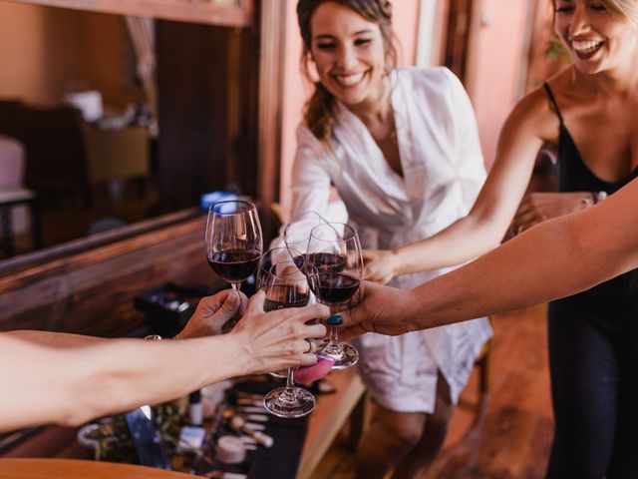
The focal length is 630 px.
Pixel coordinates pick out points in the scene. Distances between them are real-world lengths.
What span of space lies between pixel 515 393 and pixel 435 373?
1.43 metres

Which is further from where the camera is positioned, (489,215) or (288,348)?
(489,215)

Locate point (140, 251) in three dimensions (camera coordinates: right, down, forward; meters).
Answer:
(-0.59, 0.04, 2.08)

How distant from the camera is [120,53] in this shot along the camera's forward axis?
334 inches

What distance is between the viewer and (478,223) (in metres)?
1.56

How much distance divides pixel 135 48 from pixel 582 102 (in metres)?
7.31

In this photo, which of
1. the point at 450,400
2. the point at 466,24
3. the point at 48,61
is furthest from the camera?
the point at 48,61

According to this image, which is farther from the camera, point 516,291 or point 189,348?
point 516,291

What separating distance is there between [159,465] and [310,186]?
2.56 ft

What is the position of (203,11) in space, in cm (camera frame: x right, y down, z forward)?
(-38, -75, 208)

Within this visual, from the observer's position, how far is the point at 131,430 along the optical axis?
145 cm

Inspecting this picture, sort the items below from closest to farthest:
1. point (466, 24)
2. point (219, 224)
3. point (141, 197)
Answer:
point (219, 224) < point (466, 24) < point (141, 197)

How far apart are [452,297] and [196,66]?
1.98 m

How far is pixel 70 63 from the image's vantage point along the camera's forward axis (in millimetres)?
8336

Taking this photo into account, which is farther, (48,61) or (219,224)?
(48,61)

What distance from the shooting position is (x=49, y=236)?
16.4 ft

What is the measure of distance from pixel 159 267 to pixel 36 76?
22.1 ft

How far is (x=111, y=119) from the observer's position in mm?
6570

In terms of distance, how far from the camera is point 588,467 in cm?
153

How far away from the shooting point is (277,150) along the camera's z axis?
2.56 meters

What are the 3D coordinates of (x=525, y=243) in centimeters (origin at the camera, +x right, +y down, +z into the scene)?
(36, 1, 111)

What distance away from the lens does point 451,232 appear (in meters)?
1.55

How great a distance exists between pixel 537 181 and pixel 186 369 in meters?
5.90
